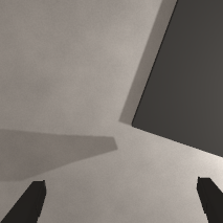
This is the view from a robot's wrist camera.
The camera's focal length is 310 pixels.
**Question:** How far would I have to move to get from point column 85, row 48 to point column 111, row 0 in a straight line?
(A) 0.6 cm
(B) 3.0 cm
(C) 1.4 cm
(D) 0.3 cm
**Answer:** (B)

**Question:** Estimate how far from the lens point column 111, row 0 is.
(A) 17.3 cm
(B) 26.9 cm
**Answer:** (A)

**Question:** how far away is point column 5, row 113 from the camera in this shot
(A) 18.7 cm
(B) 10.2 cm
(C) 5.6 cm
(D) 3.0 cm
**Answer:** (A)

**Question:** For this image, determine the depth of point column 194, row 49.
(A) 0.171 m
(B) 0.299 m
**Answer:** (A)

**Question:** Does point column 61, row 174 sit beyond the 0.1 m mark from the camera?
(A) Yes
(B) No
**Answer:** (A)

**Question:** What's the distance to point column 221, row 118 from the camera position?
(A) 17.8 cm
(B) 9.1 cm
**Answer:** (A)

